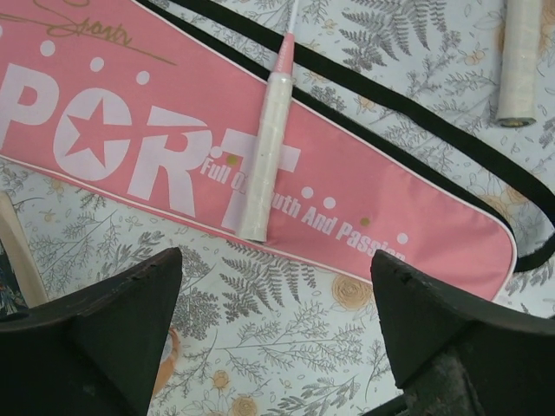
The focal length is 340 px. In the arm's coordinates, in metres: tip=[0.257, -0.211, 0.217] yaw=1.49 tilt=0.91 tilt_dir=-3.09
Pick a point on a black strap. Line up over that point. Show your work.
Black strap: at (416, 113)
Where the gripper would land: (307, 237)
Offset right in the image ≈ 0.105 m
Offset up in the image ≈ 0.124 m
Image right, in the arm's axes = (cos(yaw), sin(yaw)) = (cos(1.49), sin(1.49)) = (0.081, 0.997)
Image up, in the arm's axes = (-sin(yaw), cos(yaw)) = (-0.997, 0.081)
Move = offset right · image right + offset up · image up = 0.105 · (0.081, 0.997) + 0.124 · (-0.997, 0.081) = (-0.115, 0.115) m
Target = tip + move = (0.257, -0.211) + (-0.115, 0.115) = (0.142, -0.096) m
Distance to move = √((-0.115)² + 0.115²) = 0.163 m
Already lined up (within 0.02 m)? 0.163 ≥ 0.02, so no
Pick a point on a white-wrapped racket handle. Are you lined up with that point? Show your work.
White-wrapped racket handle: at (264, 156)
Where the gripper would land: (307, 237)
Offset right in the image ≈ -0.040 m
Offset up in the image ≈ 0.078 m
Image right, in the arm's axes = (cos(yaw), sin(yaw)) = (cos(1.49), sin(1.49)) = (0.081, 0.997)
Image up, in the arm's axes = (-sin(yaw), cos(yaw)) = (-0.997, 0.081)
Move = offset right · image right + offset up · image up = -0.040 · (0.081, 0.997) + 0.078 · (-0.997, 0.081) = (-0.081, -0.034) m
Target = tip + move = (0.257, -0.211) + (-0.081, -0.034) = (0.176, -0.245) m
Distance to move = √((-0.081)² + (-0.034)²) = 0.088 m
Lined up (within 0.02 m)? 0.088 ≥ 0.02, so no
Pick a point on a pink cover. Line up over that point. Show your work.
Pink cover: at (364, 209)
Where the gripper would land: (307, 237)
Offset right in the image ≈ 0.054 m
Offset up in the image ≈ 0.028 m
Image right, in the arm's axes = (cos(yaw), sin(yaw)) = (cos(1.49), sin(1.49)) = (0.081, 0.997)
Image up, in the arm's axes = (-sin(yaw), cos(yaw)) = (-0.997, 0.081)
Move = offset right · image right + offset up · image up = 0.054 · (0.081, 0.997) + 0.028 · (-0.997, 0.081) = (-0.024, 0.056) m
Target = tip + move = (0.257, -0.211) + (-0.024, 0.056) = (0.233, -0.155) m
Distance to move = √((-0.024)² + 0.056²) = 0.061 m
Already lined up (within 0.02 m)? 0.061 ≥ 0.02, so no
